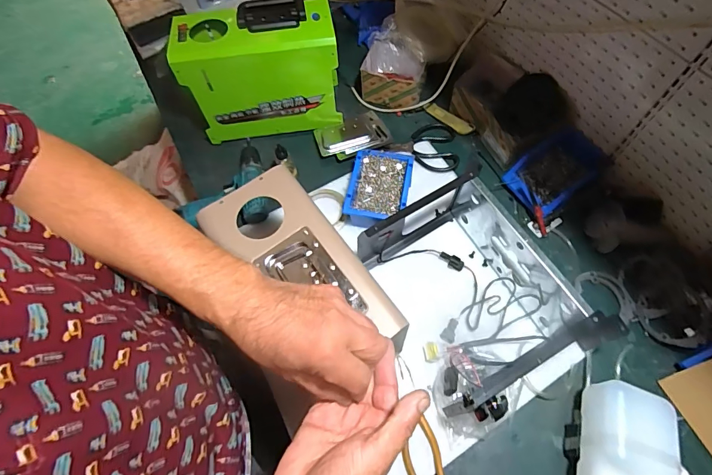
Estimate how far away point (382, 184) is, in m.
0.757
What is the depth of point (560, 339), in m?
0.576
